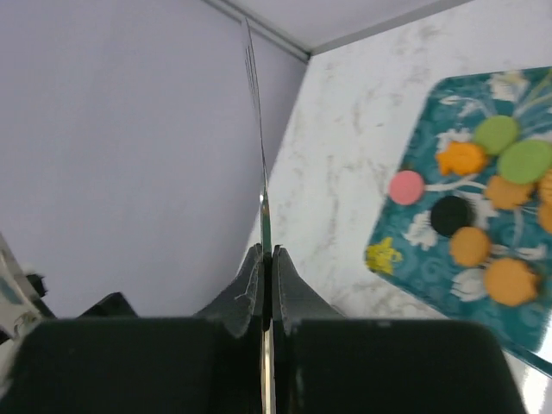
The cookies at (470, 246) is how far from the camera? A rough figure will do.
34 cm

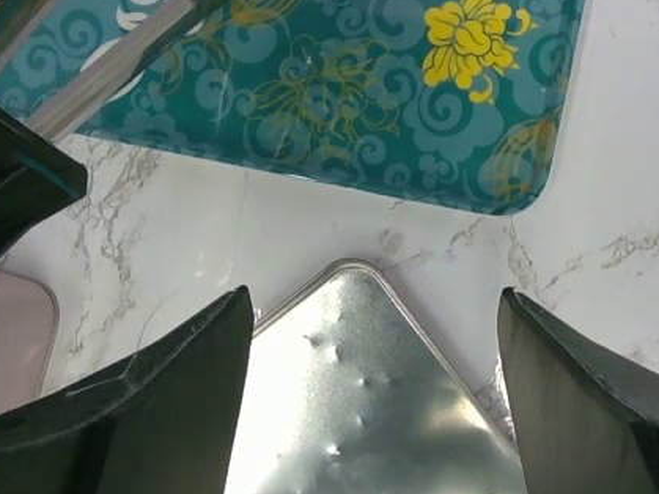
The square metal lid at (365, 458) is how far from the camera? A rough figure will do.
32 cm

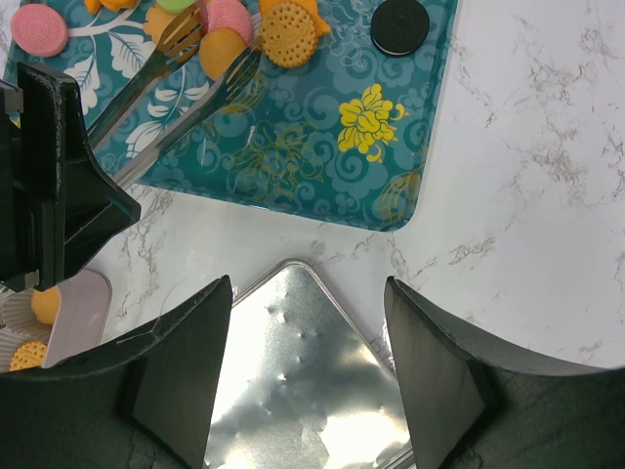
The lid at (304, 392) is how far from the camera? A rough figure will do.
31 cm

